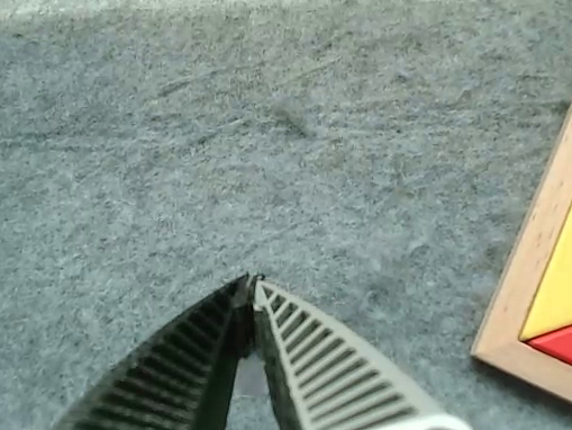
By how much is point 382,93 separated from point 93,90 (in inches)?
4.45

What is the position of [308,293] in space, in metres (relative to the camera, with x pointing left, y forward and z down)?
(-0.007, 0.168, 0.026)

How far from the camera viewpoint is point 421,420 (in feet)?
0.254

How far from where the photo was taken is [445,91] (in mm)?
181

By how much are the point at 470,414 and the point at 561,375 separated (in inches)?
1.09

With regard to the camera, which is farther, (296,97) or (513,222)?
(296,97)

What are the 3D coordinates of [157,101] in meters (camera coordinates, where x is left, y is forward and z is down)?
(0.050, 0.196, -0.044)

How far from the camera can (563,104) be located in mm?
174

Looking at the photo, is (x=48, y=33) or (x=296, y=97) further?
(x=48, y=33)

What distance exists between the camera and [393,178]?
6.88 inches

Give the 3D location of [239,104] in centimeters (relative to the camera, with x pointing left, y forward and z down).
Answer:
(1.7, 19.1, -4.2)

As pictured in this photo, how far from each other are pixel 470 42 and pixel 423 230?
72mm

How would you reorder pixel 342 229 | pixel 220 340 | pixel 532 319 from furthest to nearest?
1. pixel 342 229
2. pixel 532 319
3. pixel 220 340

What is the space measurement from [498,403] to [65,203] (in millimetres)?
162

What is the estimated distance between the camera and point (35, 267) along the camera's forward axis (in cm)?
18.4

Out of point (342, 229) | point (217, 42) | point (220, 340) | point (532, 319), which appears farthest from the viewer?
point (217, 42)

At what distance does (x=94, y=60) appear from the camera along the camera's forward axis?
0.206 meters

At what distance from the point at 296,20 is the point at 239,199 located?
7.4cm

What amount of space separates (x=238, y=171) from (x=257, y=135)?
0.015 meters

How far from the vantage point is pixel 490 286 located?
161mm

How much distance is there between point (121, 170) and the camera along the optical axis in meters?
0.191

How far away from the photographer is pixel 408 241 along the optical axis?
0.168 metres

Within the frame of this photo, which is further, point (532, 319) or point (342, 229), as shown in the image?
point (342, 229)
